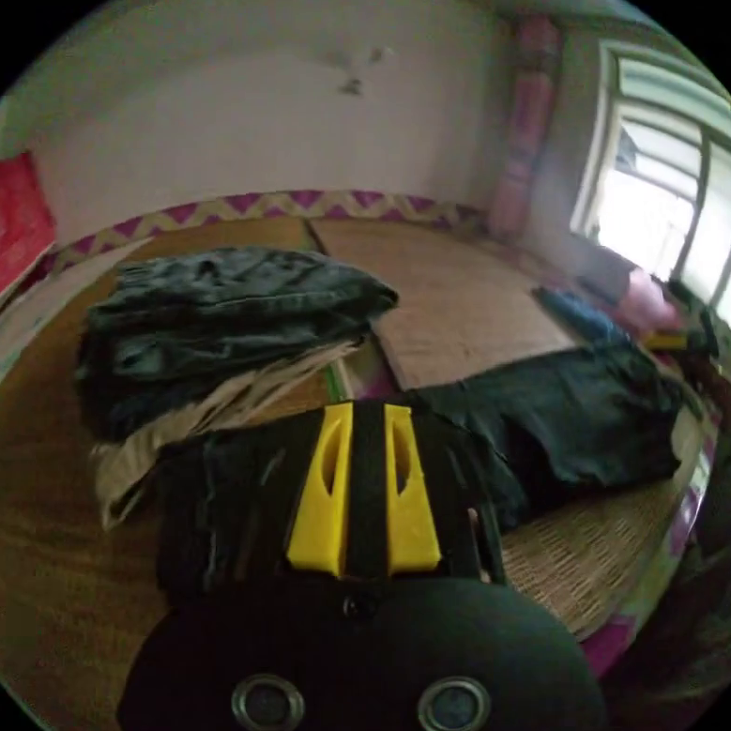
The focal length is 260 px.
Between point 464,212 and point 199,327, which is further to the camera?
point 464,212

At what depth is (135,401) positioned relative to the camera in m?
0.233

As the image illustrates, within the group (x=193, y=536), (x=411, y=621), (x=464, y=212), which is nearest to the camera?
(x=411, y=621)

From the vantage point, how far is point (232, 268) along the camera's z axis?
399 millimetres

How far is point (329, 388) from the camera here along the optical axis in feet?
1.210

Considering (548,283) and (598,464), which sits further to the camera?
(548,283)

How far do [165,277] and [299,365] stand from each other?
255 millimetres

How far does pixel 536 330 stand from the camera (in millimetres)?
653

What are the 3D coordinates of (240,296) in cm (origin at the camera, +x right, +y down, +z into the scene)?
(-14.1, -8.1, 28.2)

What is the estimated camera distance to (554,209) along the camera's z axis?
1491 millimetres

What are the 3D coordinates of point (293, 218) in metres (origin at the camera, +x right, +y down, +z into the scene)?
(-0.469, -0.976, 1.591)

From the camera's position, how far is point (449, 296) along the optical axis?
73.8 centimetres

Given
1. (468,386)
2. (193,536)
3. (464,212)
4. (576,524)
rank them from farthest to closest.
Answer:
(464,212)
(468,386)
(576,524)
(193,536)

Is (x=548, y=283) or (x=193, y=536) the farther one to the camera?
(x=548, y=283)

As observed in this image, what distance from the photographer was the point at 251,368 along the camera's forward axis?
0.328m

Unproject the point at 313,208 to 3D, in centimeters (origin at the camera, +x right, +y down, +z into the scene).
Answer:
(-36.3, -112.0, 171.9)

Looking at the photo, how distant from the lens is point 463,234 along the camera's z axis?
5.876 ft

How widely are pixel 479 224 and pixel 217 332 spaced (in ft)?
8.176

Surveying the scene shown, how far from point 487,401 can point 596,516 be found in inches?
9.82

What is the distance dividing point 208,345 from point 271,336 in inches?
3.11

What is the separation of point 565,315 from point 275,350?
91.5cm

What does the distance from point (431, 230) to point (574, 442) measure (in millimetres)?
1706

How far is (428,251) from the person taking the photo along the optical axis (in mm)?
1167
